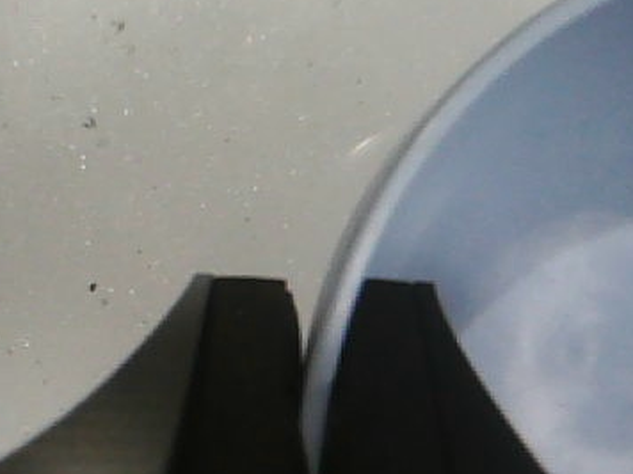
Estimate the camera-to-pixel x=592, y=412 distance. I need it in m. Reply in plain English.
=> Roughly 0.165 metres from the viewpoint.
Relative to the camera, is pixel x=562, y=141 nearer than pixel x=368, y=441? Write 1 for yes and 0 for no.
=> 0
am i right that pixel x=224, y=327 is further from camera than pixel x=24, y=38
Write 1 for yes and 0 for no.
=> 0
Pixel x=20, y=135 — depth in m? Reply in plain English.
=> Roughly 0.196 metres from the viewpoint.
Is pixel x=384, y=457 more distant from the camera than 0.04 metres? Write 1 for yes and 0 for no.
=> 1
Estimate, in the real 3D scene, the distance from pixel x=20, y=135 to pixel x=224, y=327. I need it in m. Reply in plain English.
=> Around 0.113 metres, point to point.
